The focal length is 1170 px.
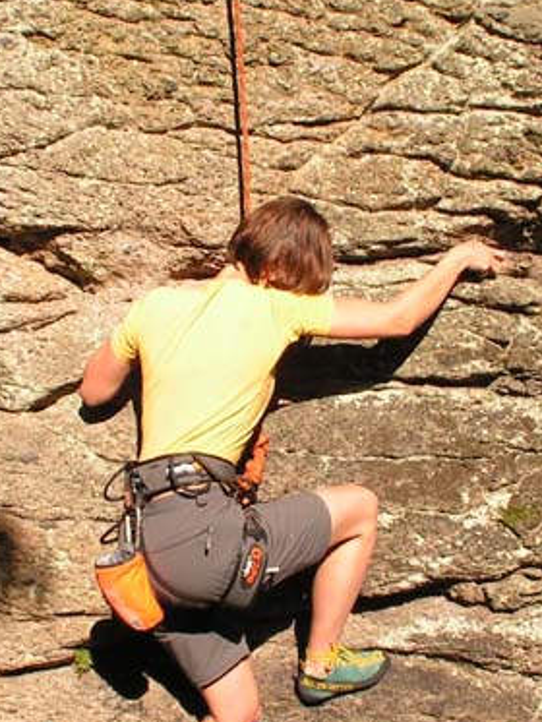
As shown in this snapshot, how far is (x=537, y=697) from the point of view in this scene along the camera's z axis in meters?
4.21

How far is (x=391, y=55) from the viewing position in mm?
3845

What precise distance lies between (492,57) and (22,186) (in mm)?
1608

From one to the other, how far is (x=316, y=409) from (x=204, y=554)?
68cm

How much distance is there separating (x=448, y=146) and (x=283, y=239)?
735mm

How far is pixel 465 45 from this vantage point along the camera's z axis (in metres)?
3.88

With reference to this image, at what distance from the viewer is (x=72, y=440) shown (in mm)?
3832

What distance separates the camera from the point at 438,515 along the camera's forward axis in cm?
399

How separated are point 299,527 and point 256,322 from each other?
665 mm

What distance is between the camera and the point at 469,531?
13.2 ft

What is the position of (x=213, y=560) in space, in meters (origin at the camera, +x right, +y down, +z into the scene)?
(-0.17, 0.60, 3.51)

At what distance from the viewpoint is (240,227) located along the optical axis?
364cm

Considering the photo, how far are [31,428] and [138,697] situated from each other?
1.01 m

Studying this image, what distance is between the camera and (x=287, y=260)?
3.54 meters

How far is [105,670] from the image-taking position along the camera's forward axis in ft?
13.1

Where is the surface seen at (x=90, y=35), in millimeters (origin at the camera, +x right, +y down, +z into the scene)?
(-581, -1044, 3713)

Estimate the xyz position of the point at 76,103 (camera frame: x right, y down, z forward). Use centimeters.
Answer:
(-62, -83, 371)

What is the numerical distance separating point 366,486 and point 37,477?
3.59 feet
